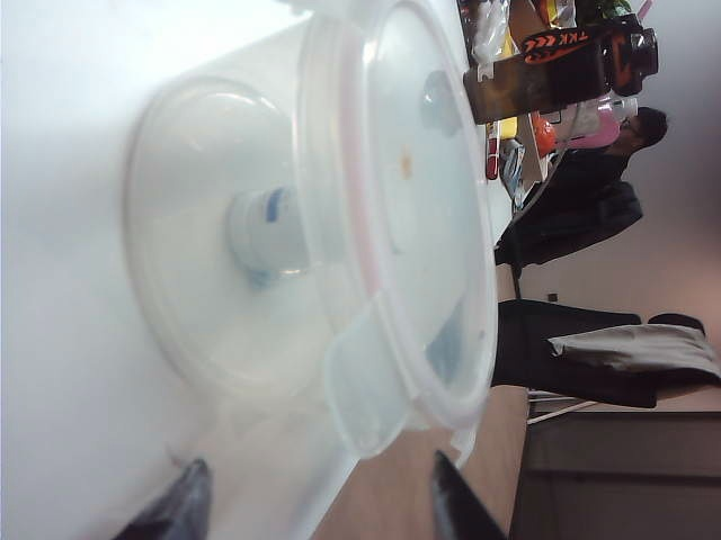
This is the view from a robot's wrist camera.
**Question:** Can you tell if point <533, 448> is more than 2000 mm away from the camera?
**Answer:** yes

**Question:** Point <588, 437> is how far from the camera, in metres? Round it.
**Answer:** ~3.98 m

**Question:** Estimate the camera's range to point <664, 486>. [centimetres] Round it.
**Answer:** ~344 cm

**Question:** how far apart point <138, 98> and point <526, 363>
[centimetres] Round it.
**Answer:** ~138 cm

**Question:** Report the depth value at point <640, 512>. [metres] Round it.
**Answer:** ~3.32 m

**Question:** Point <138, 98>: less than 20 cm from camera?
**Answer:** yes

